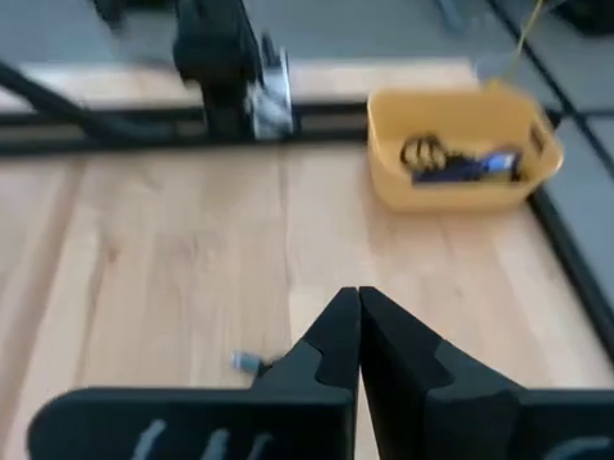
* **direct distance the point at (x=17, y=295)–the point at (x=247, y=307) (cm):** 22.3
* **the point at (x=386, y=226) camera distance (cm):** 46.1
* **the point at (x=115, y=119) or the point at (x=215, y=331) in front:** point at (x=215, y=331)
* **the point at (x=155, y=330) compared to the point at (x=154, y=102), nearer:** point at (x=155, y=330)
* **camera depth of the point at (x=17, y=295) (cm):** 40.0
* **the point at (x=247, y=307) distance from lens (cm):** 40.1
